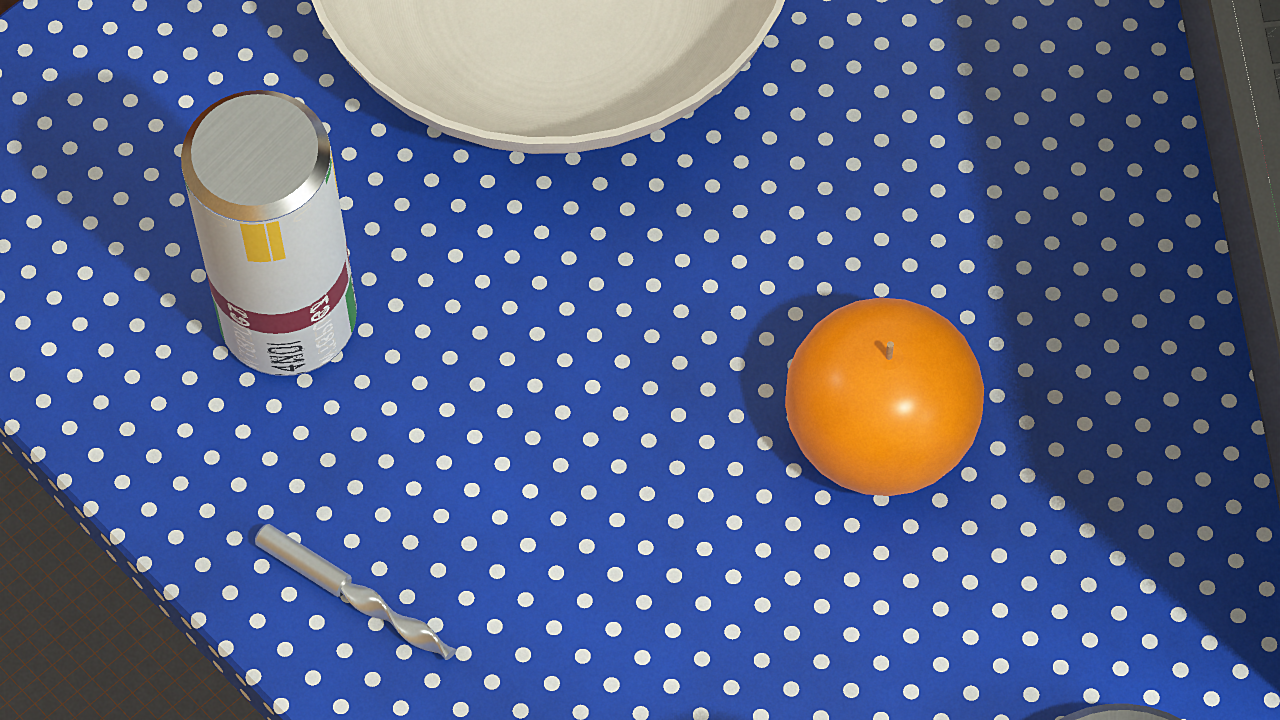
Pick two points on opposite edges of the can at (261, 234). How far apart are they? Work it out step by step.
True size ~ 5.2 cm
Opposite edges: (201, 249), (341, 216)
Size in the image = sqrt((341 - 201)**2 + (249 - 216)**2) = 144 px
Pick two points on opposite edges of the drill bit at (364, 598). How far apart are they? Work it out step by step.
True size ~ 8.8 cm
Opposite edges: (258, 531), (452, 655)
Size in the image = sqrt((452 - 258)**2 + (655 - 531)**2) = 230 px
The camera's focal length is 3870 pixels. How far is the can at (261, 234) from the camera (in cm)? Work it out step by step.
Depth = focal length * true size / size in the image = 3870 * 5.2 / 144 = 139.8 cm
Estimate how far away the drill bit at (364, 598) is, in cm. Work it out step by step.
Depth = focal length * true size / size in the image = 3870 * 8.8 / 230 = 148.1 cm
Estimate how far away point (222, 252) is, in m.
1.390
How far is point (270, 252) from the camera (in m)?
1.382
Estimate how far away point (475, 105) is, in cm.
151.6
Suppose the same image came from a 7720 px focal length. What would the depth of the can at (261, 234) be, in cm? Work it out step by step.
Depth = focal length * true size / size in the image = 7720 * 5.2 / 144 = 278.8 cm
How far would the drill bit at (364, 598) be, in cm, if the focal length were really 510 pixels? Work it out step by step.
Depth = focal length * true size / size in the image = 510 * 8.8 / 230 = 19.5 cm
